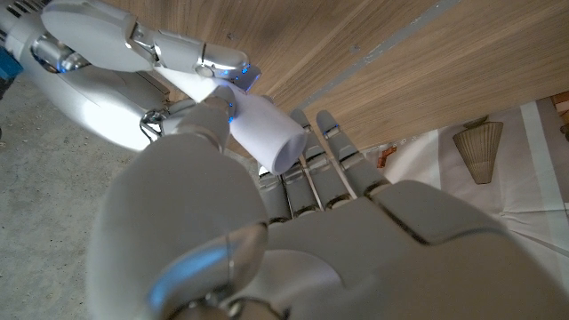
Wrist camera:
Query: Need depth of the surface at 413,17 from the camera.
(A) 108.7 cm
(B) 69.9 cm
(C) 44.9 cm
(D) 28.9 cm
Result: D
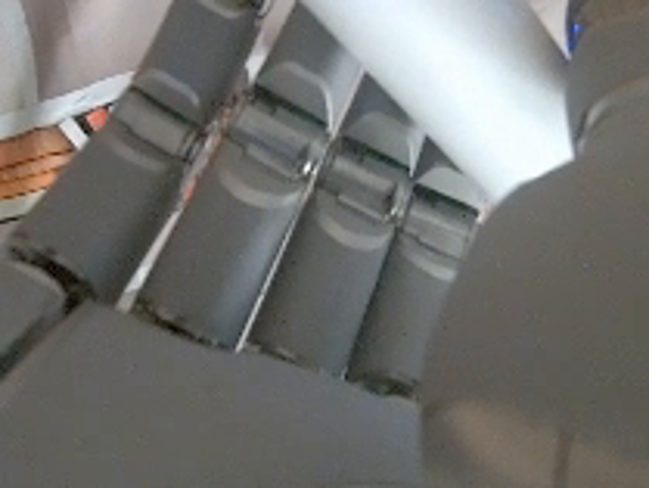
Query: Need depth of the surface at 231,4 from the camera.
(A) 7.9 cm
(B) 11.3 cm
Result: B
